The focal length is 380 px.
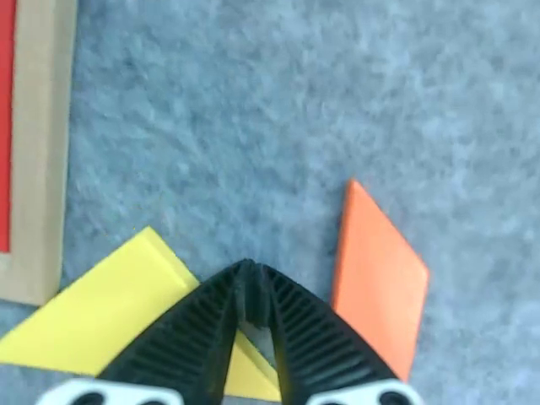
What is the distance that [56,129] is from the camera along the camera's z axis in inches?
3.88

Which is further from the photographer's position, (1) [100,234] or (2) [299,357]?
(1) [100,234]

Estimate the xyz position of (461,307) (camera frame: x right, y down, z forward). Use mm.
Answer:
(56, 32, 117)

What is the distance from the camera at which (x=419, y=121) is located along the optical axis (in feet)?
0.332

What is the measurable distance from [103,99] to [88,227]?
0.037 metres

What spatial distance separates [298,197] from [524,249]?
0.067 m

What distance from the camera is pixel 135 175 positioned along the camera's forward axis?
0.353 ft

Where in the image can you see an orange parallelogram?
(376, 278)

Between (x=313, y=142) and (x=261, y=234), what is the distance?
3.0cm

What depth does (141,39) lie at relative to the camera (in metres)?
0.098

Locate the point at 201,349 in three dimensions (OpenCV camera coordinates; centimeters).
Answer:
(-1.8, 3.3, 8.6)

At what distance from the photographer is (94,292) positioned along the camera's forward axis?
0.348ft

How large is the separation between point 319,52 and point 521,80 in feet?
0.171

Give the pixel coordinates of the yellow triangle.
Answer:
(110, 317)

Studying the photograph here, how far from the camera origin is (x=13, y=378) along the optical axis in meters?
0.127

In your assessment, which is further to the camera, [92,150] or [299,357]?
[92,150]

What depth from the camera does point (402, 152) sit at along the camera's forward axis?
104mm

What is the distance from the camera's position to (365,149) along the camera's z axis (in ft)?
0.340
